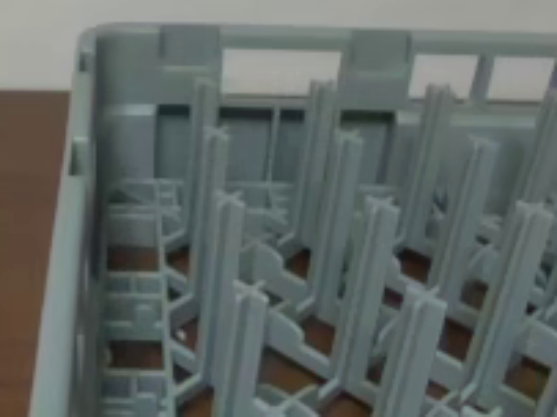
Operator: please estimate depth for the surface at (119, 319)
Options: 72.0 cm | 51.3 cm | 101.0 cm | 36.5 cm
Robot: 36.5 cm
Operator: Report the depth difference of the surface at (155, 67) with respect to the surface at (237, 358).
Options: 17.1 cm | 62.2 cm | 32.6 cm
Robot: 17.1 cm
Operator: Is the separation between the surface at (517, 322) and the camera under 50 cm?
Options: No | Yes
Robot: Yes
